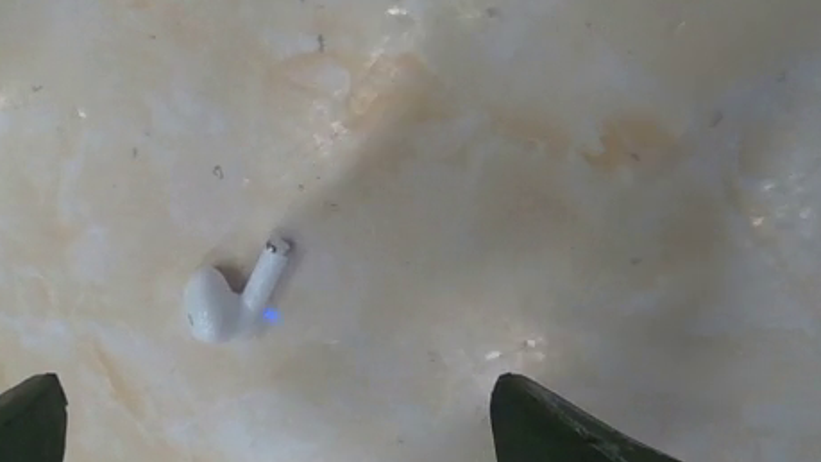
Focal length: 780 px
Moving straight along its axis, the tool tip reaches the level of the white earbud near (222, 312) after 0.039 meters.
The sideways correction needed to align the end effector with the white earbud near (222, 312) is 0.015 meters to the left.
